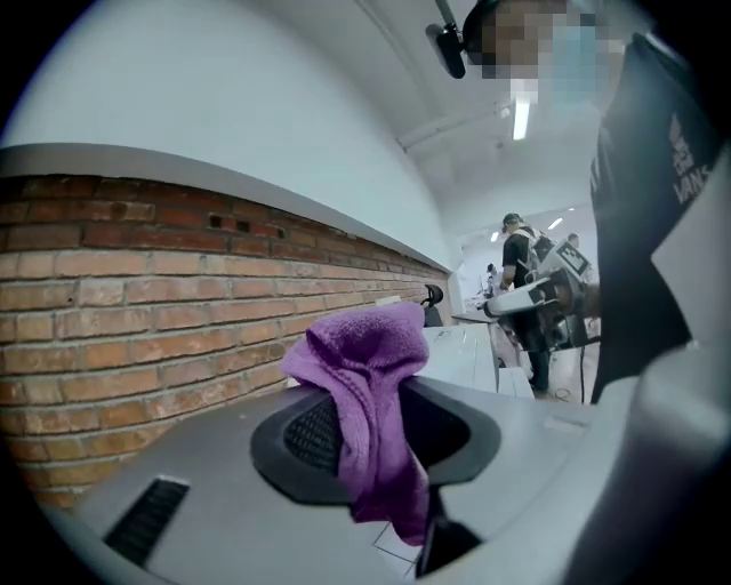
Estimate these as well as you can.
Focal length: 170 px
camera range to point (x=330, y=200) ... 0.51m
depth offset point (x=496, y=186) relative to point (x=435, y=232) ... 0.38m
range to point (x=387, y=130) ... 1.33m
Distance (point (x=435, y=232), point (x=230, y=255)) ... 2.17m
